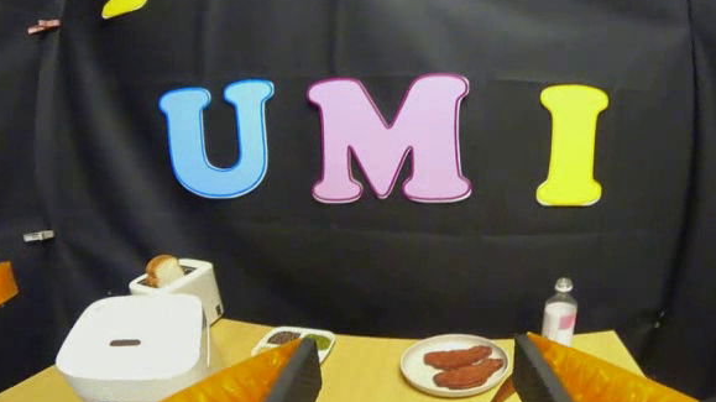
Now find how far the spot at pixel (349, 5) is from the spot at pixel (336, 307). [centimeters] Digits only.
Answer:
81.5
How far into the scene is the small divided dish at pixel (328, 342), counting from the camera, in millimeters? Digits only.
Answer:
808
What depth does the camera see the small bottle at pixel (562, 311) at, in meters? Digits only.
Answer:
0.605
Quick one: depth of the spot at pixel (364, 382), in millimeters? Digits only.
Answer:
664
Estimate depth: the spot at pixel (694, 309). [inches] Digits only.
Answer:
26.9
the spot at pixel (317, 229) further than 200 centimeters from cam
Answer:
Nope.
